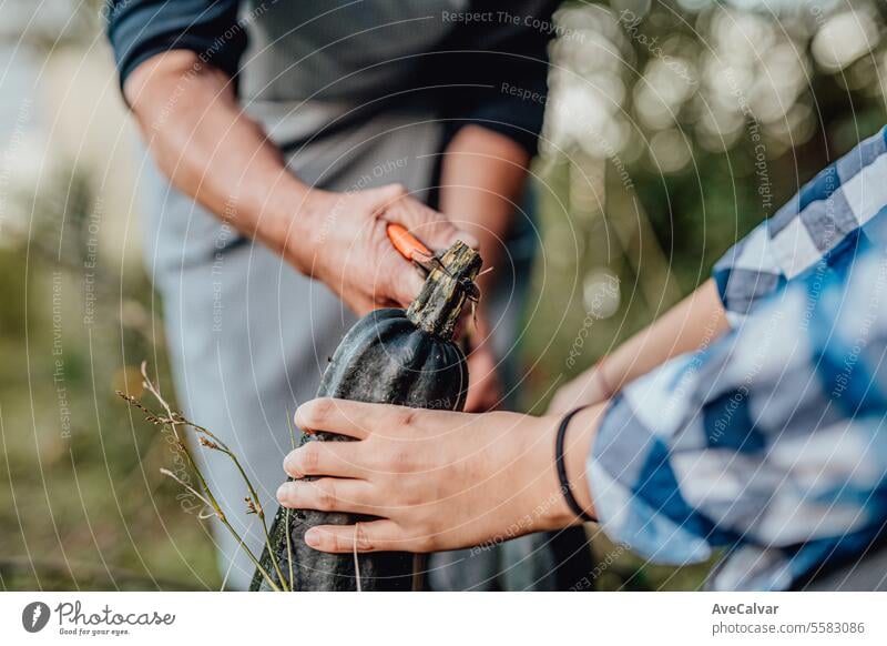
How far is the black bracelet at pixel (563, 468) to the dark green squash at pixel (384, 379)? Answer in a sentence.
I get 118 millimeters.
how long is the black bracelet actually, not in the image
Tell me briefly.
Roughly 63 millimeters at its longest.
